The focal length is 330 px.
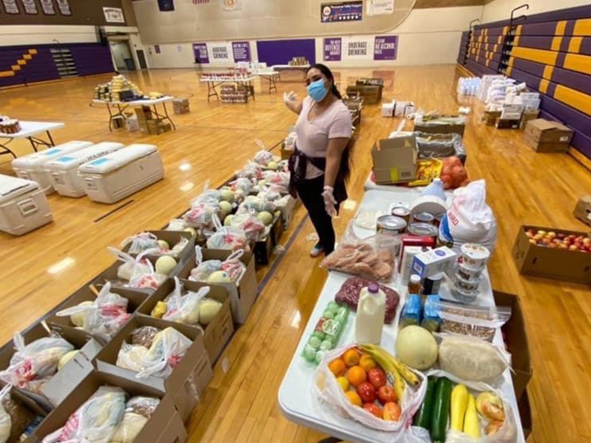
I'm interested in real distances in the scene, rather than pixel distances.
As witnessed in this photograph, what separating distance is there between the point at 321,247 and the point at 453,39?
1610 centimetres

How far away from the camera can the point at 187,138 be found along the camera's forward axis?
625cm

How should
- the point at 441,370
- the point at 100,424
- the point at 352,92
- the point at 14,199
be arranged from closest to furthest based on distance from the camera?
the point at 441,370 → the point at 100,424 → the point at 14,199 → the point at 352,92

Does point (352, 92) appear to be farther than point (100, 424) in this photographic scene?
Yes

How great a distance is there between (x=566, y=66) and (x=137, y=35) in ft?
71.9

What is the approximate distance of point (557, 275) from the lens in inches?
92.3

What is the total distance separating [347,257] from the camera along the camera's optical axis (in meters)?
1.41

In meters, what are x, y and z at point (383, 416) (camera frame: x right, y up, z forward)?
(0.23, -0.52, 0.87)

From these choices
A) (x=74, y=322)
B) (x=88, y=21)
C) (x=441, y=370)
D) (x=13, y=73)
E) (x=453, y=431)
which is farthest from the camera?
(x=88, y=21)

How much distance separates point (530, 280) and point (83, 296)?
3.03 metres

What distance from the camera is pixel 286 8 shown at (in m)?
16.2

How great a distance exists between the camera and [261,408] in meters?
1.71

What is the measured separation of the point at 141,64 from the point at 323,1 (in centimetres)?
1173

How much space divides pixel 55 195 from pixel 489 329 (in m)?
4.95

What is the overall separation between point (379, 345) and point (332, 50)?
692 inches

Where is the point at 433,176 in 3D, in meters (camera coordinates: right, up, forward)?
(0.90, 0.29, 2.12)

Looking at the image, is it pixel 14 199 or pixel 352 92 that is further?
pixel 352 92

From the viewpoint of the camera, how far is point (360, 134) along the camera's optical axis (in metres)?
6.16

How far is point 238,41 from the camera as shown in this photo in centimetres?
1772

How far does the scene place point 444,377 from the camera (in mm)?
949

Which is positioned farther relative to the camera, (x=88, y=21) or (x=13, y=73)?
(x=88, y=21)

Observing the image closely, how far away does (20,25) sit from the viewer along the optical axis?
560 inches

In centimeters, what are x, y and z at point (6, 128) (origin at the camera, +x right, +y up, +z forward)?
(-391, 126, 463)
